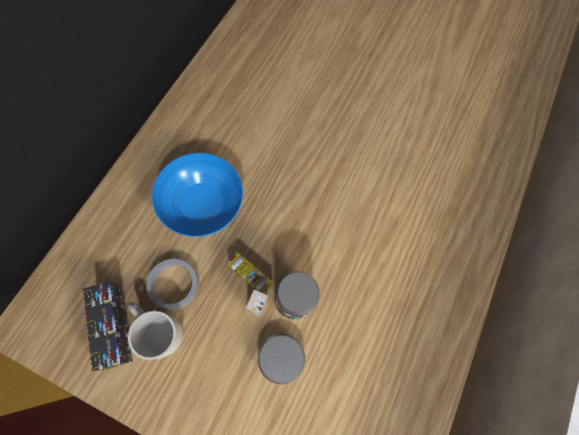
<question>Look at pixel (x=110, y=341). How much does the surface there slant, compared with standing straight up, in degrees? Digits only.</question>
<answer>89</answer>
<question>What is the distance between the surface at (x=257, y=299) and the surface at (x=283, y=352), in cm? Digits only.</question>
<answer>11</answer>
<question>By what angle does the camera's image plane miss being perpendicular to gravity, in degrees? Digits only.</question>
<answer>19</answer>
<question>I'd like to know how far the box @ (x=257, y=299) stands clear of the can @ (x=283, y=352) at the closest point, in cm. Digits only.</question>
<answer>4</answer>
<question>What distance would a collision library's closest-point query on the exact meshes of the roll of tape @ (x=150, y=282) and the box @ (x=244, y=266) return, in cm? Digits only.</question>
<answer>6</answer>
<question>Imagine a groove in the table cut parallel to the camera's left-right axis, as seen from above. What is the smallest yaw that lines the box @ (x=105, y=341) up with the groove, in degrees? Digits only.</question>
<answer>74</answer>
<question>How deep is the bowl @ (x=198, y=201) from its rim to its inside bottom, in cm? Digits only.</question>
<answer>5</answer>
